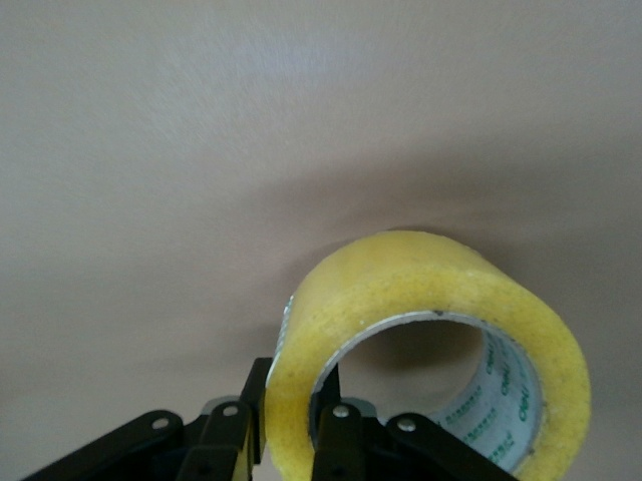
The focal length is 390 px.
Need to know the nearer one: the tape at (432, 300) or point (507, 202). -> tape at (432, 300)
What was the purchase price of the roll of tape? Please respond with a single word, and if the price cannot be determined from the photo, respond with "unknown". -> Unknown
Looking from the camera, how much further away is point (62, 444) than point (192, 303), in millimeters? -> 32
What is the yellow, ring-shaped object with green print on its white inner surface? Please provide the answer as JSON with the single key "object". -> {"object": "roll of tape"}
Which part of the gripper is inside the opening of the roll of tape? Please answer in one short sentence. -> The right black finger of the gripper is inside the opening of the roll.
